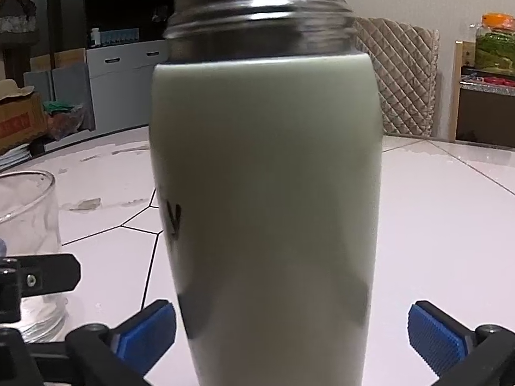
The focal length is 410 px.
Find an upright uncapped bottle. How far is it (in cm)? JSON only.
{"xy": [267, 192], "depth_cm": 8.8}
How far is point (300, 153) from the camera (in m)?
0.086
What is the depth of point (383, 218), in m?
0.352
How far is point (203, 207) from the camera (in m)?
0.092
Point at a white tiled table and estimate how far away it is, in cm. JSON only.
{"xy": [481, 225], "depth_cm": 33.2}
